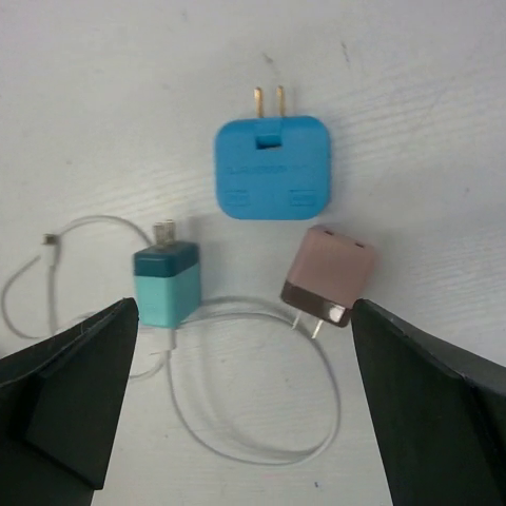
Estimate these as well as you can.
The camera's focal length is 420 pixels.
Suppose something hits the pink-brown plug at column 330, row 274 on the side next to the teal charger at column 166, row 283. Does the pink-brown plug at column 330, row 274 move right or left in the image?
right
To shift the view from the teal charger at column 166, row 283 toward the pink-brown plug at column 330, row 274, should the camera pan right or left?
right
